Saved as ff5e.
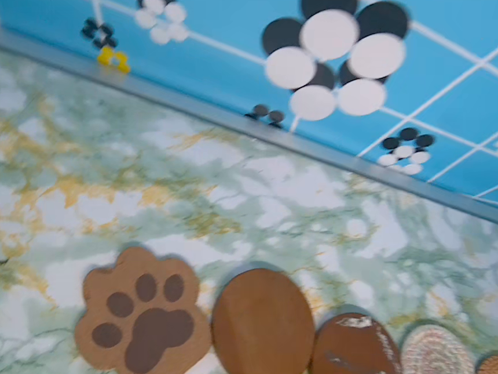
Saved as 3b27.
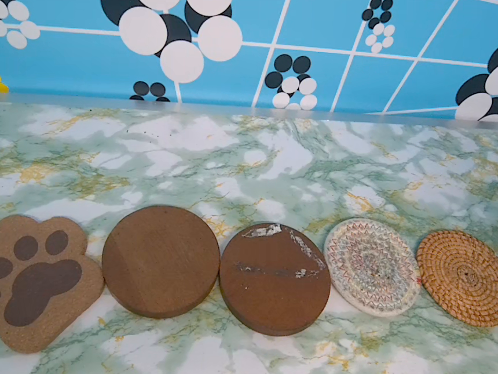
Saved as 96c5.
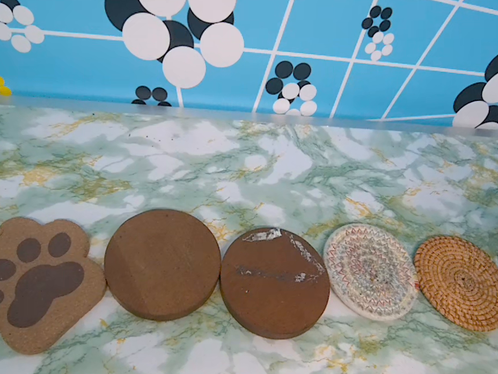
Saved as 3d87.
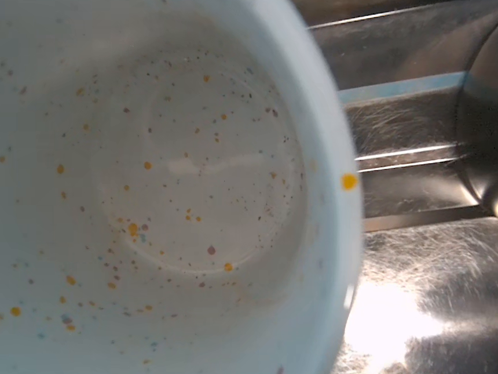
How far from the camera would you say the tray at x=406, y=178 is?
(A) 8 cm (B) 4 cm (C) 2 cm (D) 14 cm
D
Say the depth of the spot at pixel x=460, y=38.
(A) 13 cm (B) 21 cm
A
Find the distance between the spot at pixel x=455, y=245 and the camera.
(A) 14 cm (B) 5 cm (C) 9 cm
A
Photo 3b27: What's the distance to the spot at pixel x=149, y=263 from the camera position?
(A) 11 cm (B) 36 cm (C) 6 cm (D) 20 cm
B
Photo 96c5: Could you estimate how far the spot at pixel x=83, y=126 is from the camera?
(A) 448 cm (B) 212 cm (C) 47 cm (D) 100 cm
C
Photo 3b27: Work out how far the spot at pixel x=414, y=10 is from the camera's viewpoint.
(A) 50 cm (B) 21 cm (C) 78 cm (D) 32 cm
A
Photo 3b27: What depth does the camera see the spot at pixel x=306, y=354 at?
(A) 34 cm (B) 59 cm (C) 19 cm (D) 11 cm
A
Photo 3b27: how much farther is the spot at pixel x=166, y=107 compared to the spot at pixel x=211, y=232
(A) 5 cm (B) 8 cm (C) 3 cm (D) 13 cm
D
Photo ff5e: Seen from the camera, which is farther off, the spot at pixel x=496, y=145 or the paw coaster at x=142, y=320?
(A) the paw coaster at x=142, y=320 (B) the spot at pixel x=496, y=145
B
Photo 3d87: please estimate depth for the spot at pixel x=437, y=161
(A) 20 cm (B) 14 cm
B
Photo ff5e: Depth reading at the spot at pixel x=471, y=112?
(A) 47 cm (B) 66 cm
A
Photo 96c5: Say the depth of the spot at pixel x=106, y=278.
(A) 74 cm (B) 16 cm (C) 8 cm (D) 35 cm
D
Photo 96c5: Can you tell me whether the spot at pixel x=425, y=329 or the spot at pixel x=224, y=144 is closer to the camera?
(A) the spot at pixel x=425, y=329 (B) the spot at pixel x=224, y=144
A
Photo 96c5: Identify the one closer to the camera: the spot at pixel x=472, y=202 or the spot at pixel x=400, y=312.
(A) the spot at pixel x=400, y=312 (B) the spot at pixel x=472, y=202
A
